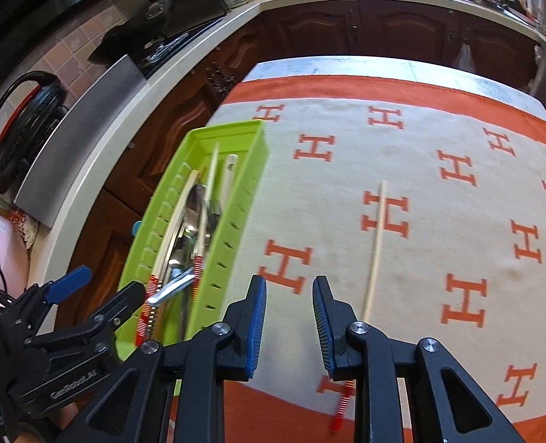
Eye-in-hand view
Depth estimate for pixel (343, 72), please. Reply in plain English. Pixel (343, 72) appears at a camera distance of 35.0 centimetres.
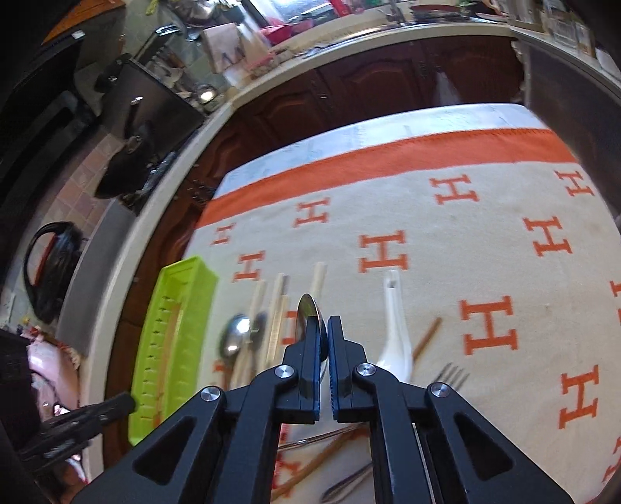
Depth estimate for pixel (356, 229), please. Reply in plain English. Pixel (356, 229) appears at a camera distance of 25.4 centimetres.
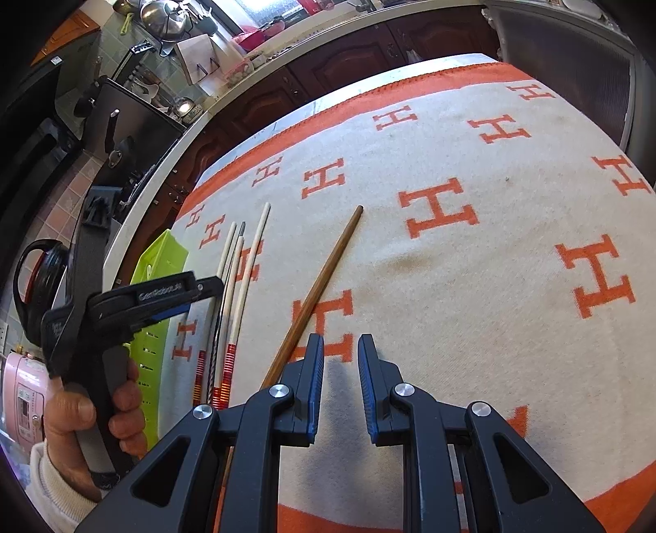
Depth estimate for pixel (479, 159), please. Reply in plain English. Pixel (479, 159) appears at a camera distance of 15.3 centimetres.
